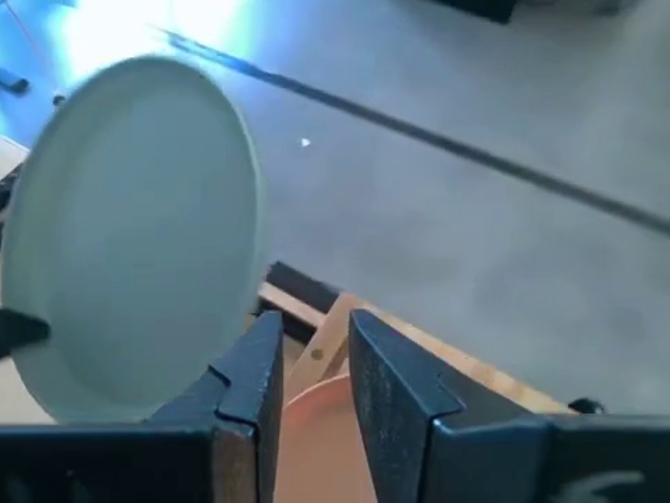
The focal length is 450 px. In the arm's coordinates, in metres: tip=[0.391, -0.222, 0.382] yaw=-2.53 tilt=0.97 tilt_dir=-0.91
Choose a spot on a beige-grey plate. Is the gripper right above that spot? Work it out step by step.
Beige-grey plate: pixel (134, 263)
Spot straight below the gripper: (316, 477)
Error right in the image ≈ -0.092 m
Error up in the image ≈ 0.085 m
Image right, in the arm's axes = (cos(yaw), sin(yaw)) = (cos(-2.53), sin(-2.53)) = (-0.819, -0.574)
Image up, in the arm's axes = (-sin(yaw), cos(yaw)) = (0.574, -0.819)
Move = error right × image right + error up × image up = -0.092 × (-0.819, -0.574) + 0.085 × (0.574, -0.819) = (0.124, -0.017) m
Goal = tip + move = (0.391, -0.222) + (0.124, -0.017) = (0.515, -0.239) m
Length of the move = √(0.124² + (-0.017)²) = 0.125 m
Lined up (within 0.02 m)? 0.125 ≥ 0.02, so no
